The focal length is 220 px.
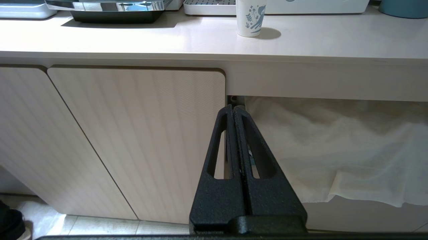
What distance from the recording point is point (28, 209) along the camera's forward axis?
1.130 meters

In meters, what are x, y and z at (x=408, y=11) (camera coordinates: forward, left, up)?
(0.548, -0.488, 0.280)

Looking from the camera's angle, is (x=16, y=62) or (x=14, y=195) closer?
(x=16, y=62)

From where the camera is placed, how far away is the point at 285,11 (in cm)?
57.7

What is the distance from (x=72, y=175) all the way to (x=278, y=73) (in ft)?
2.653

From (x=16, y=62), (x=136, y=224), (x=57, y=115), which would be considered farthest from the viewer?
(x=136, y=224)

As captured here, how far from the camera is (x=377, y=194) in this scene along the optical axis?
0.728m

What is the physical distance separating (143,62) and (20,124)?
18.46 inches

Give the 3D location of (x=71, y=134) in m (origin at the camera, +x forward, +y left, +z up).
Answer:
(0.631, 0.422, -0.037)

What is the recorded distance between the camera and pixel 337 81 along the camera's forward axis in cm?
45.1

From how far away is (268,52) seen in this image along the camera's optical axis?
430 millimetres

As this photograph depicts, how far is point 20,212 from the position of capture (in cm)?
112.7

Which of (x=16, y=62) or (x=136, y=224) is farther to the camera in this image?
(x=136, y=224)

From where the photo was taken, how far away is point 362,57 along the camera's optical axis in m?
0.410

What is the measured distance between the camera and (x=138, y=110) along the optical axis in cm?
53.7

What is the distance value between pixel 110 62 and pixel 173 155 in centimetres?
31.6

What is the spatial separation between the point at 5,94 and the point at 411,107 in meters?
1.192
